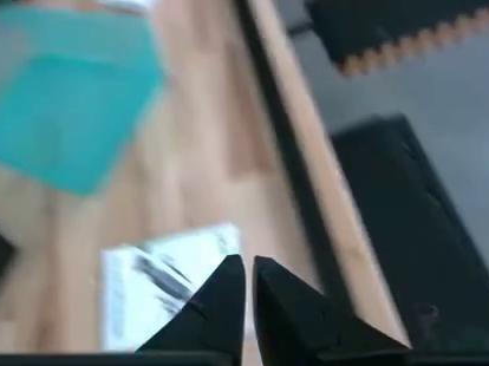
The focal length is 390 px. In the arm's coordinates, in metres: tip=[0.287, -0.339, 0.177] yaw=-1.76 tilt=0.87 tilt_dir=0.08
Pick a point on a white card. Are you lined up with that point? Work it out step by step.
White card: pixel (162, 283)
Going straight down, the gripper lands at: (309, 352)
Gap right in the image: about -0.108 m
Gap up in the image: about 0.053 m
Image right, in the arm's axes = (cos(yaw), sin(yaw)) = (cos(-1.76), sin(-1.76)) = (-0.188, -0.982)
Image up, in the arm's axes = (-sin(yaw), cos(yaw)) = (0.982, -0.188)
Move = gap right * image right + gap up * image up = -0.108 * (-0.188, -0.982) + 0.053 * (0.982, -0.188) = (0.072, 0.096) m
Goal = tip + move = (0.287, -0.339) + (0.072, 0.096) = (0.359, -0.243) m
Length of the move = sqrt(0.072^2 + 0.096^2) = 0.120 m
Lined up (within 0.02 m)? 0.120 >= 0.02, so no
